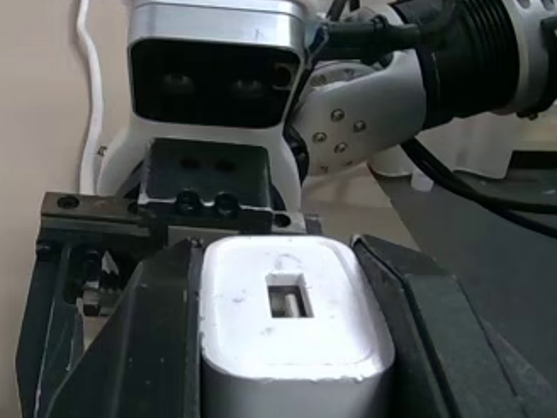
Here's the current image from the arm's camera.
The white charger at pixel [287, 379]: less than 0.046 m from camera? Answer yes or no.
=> no
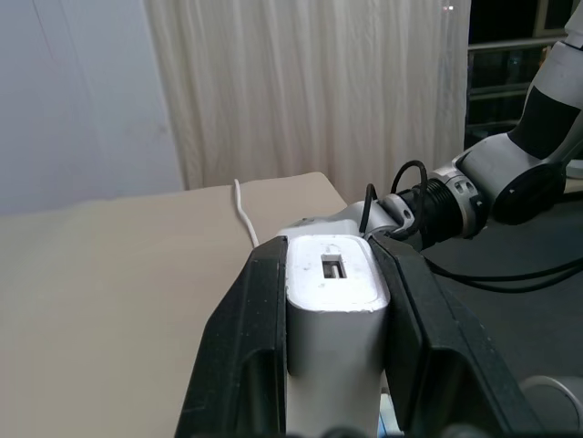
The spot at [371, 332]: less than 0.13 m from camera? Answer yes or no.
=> yes
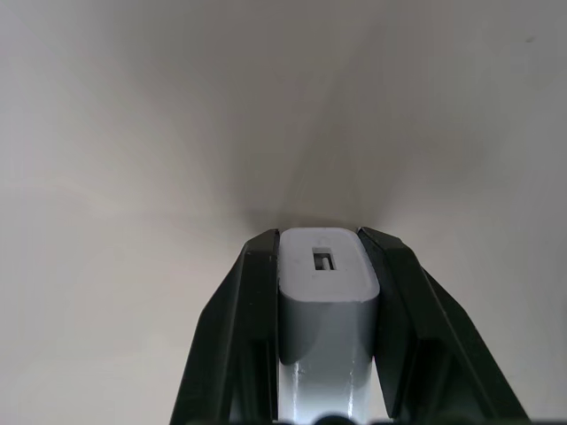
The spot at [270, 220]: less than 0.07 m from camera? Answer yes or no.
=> no
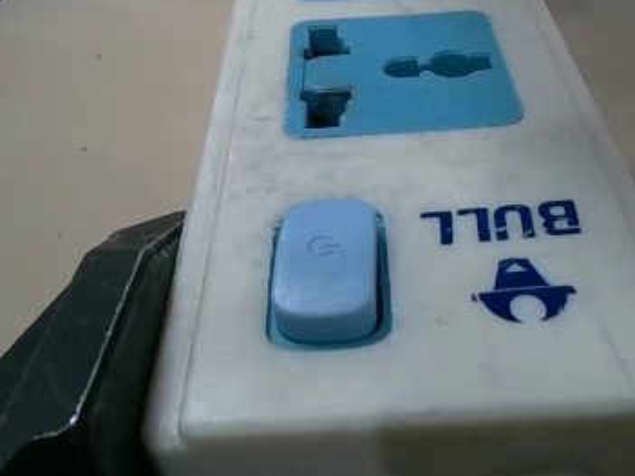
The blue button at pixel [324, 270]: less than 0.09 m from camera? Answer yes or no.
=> yes
